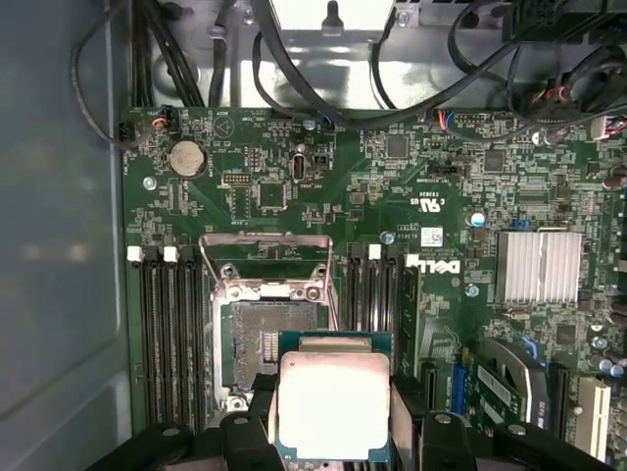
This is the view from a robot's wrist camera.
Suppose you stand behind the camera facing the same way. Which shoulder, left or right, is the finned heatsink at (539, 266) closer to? right
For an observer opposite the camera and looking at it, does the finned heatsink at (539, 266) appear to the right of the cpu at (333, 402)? no
